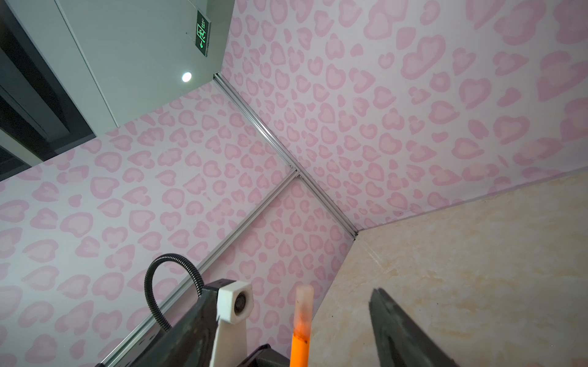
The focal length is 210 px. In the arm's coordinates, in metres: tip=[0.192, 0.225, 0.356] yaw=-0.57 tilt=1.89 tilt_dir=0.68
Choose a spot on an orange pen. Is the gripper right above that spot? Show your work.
Orange pen: pixel (305, 291)
Where the gripper would land: below the picture
Gap right in the picture ≈ -0.016 m
Gap up in the picture ≈ 0.080 m
Picture right, in the arm's axes = (cos(yaw), sin(yaw)) = (cos(-0.57), sin(-0.57)) = (0.842, -0.540)
Picture up, in the arm's axes = (-sin(yaw), cos(yaw)) = (0.540, 0.842)
Move = gap right · picture right + gap up · picture up = -0.016 · (0.842, -0.540) + 0.080 · (0.540, 0.842) = (0.030, 0.076) m
Target = tip + move = (0.192, 0.225) + (0.030, 0.076) = (0.222, 0.301) m
Length of the move = √(0.030² + 0.076²) = 0.082 m
Lined up (within 0.02 m)? 0.082 ≥ 0.02, so no
